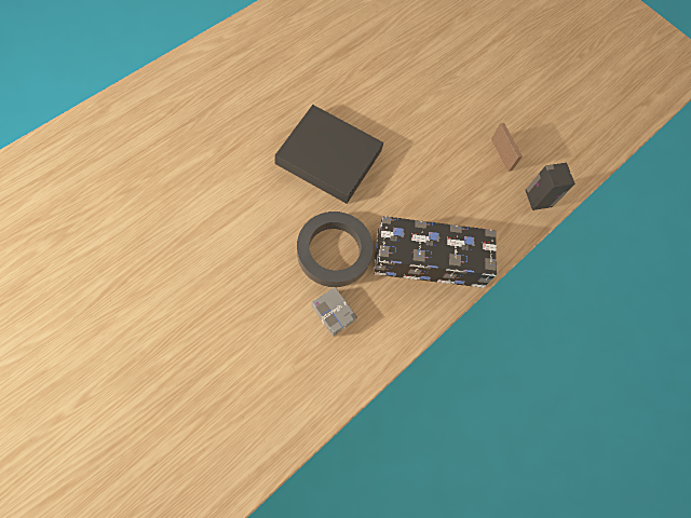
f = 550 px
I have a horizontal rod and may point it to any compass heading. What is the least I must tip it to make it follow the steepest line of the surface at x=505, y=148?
around 89°
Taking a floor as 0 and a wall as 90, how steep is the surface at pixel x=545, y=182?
around 89°
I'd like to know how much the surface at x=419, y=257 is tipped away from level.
around 0°
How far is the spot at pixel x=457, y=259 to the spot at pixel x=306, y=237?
around 9 inches
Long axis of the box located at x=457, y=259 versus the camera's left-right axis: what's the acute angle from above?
around 5°
